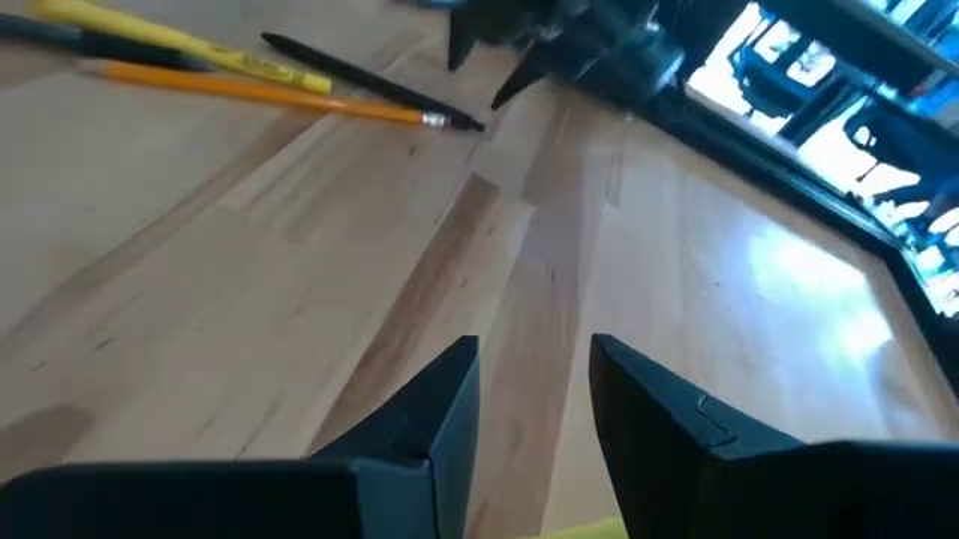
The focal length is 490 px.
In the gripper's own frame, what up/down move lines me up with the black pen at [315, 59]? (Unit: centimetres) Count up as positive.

7.4

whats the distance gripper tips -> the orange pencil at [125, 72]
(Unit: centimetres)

24.7

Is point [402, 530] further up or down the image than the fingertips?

down

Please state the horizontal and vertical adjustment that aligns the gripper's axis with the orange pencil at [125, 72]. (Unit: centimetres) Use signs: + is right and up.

-18.4, 6.4

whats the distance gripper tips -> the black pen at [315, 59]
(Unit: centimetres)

27.0

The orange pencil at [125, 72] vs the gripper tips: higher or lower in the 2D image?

higher

